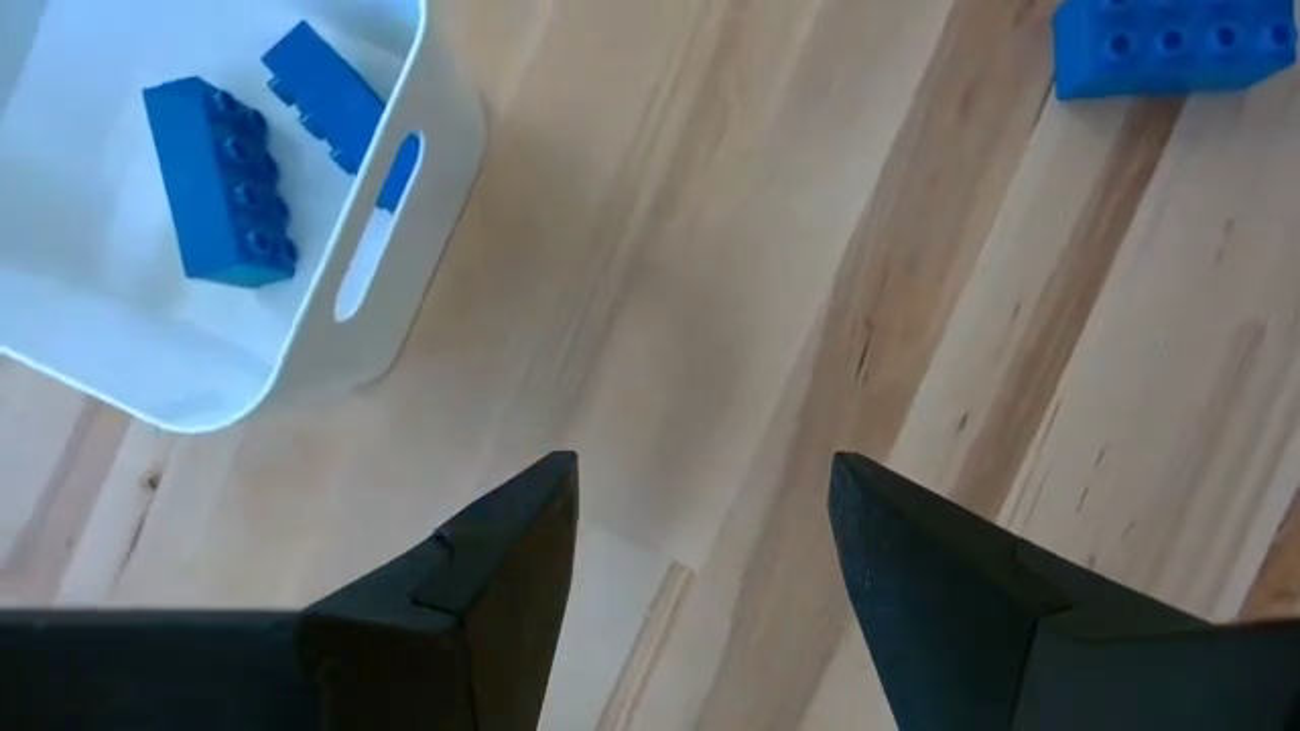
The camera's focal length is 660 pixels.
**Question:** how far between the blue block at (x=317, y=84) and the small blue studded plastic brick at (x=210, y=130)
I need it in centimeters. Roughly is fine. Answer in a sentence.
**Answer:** The blue block at (x=317, y=84) and the small blue studded plastic brick at (x=210, y=130) are 4 cm apart.

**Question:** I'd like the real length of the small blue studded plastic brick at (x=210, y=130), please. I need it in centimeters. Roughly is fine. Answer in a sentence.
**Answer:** In real life, the small blue studded plastic brick at (x=210, y=130) is about 7 cm long.

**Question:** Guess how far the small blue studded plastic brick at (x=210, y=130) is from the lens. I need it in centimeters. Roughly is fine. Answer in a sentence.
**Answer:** From where the picture was taken, the small blue studded plastic brick at (x=210, y=130) is about 21 cm away.

